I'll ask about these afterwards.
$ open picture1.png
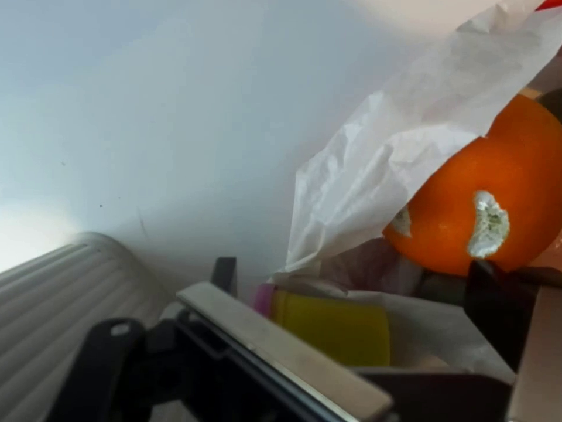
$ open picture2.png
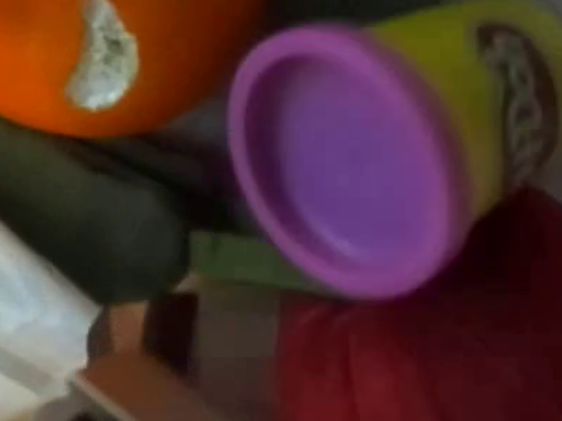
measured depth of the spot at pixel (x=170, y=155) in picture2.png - 0.219 m
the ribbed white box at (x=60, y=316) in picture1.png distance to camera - 0.143 m
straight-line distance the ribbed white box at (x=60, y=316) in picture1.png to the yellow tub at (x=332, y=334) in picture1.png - 0.102 m
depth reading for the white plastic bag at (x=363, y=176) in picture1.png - 0.161 m
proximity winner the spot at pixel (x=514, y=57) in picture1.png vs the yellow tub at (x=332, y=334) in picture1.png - the spot at pixel (x=514, y=57) in picture1.png
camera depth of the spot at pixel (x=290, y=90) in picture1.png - 0.209 m
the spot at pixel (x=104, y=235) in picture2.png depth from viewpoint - 0.213 m
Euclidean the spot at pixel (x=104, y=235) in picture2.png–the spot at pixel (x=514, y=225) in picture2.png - 0.082 m
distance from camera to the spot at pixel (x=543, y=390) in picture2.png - 0.194 m
